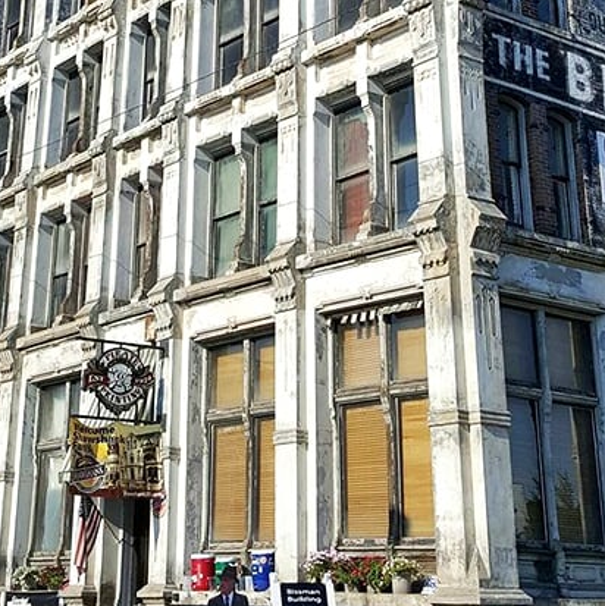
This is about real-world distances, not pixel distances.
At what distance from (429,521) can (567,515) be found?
7.58 ft

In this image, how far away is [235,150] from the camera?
22183 millimetres

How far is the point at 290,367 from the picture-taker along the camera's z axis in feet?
62.2

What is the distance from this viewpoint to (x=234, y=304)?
2087cm

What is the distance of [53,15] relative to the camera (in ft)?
95.5

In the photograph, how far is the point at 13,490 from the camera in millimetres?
25772

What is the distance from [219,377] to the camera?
2149cm

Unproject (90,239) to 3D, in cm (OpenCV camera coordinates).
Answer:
(-475, -141, 2587)

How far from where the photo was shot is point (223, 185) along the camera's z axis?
2278 cm

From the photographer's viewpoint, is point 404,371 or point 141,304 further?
point 141,304

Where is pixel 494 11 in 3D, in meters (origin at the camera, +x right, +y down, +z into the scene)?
(3.14, -4.78, 18.82)

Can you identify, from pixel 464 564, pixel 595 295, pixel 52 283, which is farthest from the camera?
pixel 52 283

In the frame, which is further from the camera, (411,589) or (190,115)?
(190,115)

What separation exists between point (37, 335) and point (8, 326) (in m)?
1.87

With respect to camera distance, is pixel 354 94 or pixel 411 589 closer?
pixel 411 589

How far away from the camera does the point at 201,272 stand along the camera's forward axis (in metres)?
22.3

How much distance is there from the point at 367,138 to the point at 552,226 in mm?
3381

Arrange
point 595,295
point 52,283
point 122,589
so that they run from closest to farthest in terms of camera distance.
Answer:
point 595,295 → point 122,589 → point 52,283

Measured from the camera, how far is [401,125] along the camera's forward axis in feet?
63.0

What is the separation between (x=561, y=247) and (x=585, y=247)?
64cm

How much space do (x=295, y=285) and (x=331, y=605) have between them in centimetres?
591

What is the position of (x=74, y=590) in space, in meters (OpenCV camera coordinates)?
(-4.44, 5.58, 22.80)

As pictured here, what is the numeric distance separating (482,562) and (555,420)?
3.21 meters
